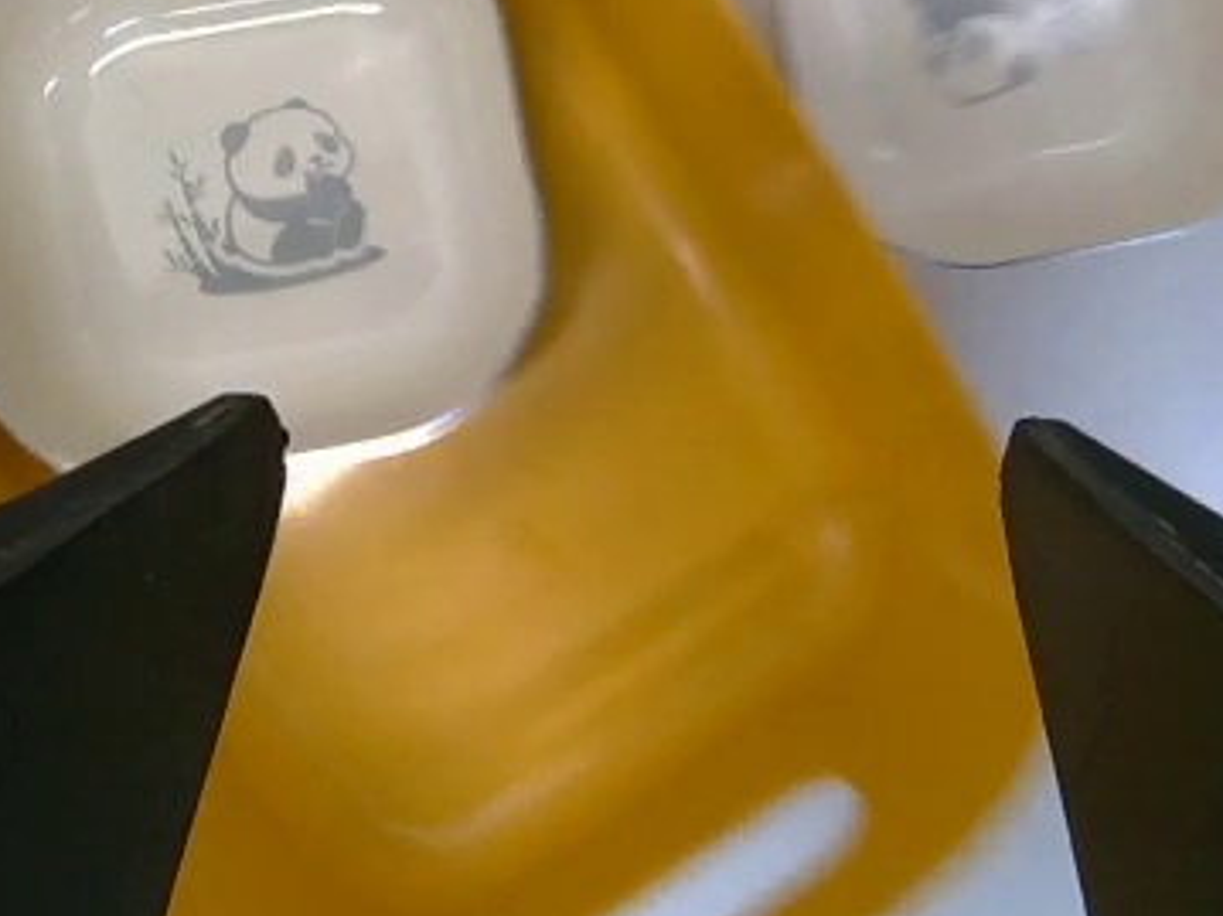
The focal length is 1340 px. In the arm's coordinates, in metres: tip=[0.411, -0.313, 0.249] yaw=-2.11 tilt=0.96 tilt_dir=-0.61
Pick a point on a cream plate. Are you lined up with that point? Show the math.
Cream plate: pixel (223, 117)
Spot straight below the gripper: (583, 402)
Error right in the picture ≈ -0.095 m
Error up in the picture ≈ 0.073 m
Picture right, in the arm's axes = (cos(yaw), sin(yaw)) = (cos(-2.11), sin(-2.11)) = (-0.513, -0.858)
Picture up, in the arm's axes = (-sin(yaw), cos(yaw)) = (0.858, -0.513)
Move = error right × picture right + error up × picture up = -0.095 × (-0.513, -0.858) + 0.073 × (0.858, -0.513) = (0.111, 0.044) m
Target = tip + move = (0.411, -0.313) + (0.111, 0.044) = (0.522, -0.269) m
Length of the move = √(0.111² + 0.044²) = 0.119 m
Lined up (within 0.02 m)? 0.119 ≥ 0.02, so no
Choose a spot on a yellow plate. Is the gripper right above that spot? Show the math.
Yellow plate: pixel (693, 580)
Spot straight below the gripper: (583, 402)
Error right in the picture ≈ 0.031 m
Error up in the picture ≈ -0.050 m
Picture right, in the arm's axes = (cos(yaw), sin(yaw)) = (cos(-2.11), sin(-2.11)) = (-0.513, -0.858)
Picture up, in the arm's axes = (-sin(yaw), cos(yaw)) = (0.858, -0.513)
Move = error right × picture right + error up × picture up = 0.031 × (-0.513, -0.858) + (-0.050) × (0.858, -0.513) = (-0.059, -0.001) m
Target = tip + move = (0.411, -0.313) + (-0.059, -0.001) = (0.352, -0.314) m
Length of the move = √((-0.059)² + (-0.001)²) = 0.059 m
Lined up (within 0.02 m)? 0.059 ≥ 0.02, so no
